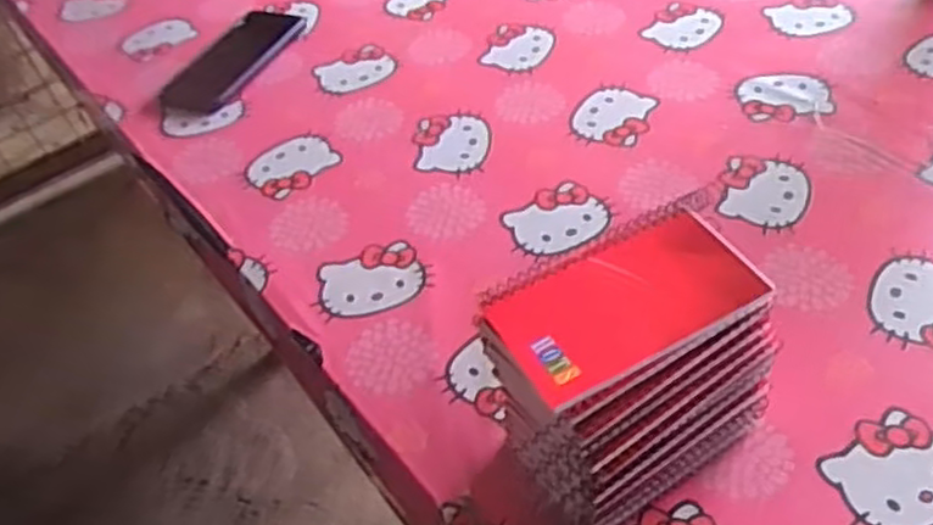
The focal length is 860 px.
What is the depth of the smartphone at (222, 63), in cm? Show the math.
Edges: (172, 114), (288, 13)
Real size parallel to the image plane ~ 15.9 cm
Size in the image = sqrt((288 - 172)**2 + (114 - 13)**2) = 154 px
Distance from the camera = focal length * real size / size in the image = 860 * 15.9 / 154 = 88.8 cm
